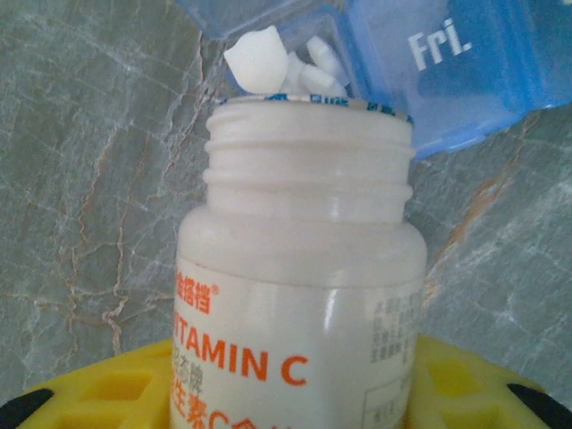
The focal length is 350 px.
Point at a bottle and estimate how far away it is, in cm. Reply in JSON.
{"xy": [300, 259], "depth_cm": 4.6}
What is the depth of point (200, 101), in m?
0.104
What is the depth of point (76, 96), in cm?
11.0
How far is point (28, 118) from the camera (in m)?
0.115
